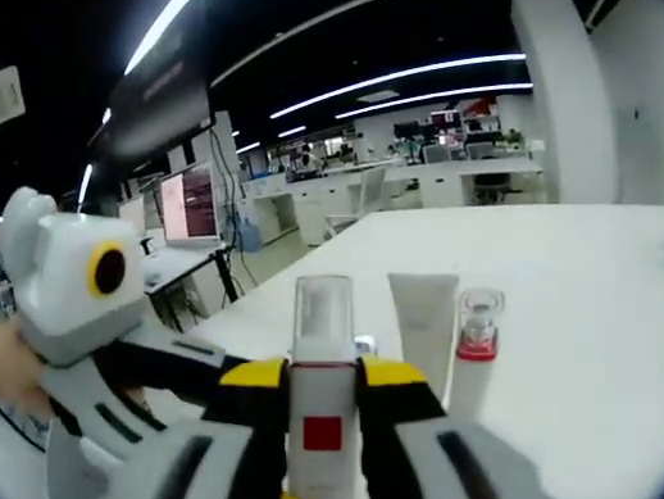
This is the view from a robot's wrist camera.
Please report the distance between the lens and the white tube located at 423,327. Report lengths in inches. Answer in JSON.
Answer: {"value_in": 8.4}
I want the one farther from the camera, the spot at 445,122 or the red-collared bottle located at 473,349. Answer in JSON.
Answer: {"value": "spot at 445,122"}
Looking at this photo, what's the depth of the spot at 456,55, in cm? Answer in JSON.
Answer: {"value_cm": 322.2}
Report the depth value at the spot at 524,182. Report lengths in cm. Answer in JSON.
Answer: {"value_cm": 262.6}
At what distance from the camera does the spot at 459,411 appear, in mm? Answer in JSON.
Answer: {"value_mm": 209}
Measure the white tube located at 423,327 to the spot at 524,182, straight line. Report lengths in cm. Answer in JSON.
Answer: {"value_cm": 345.2}
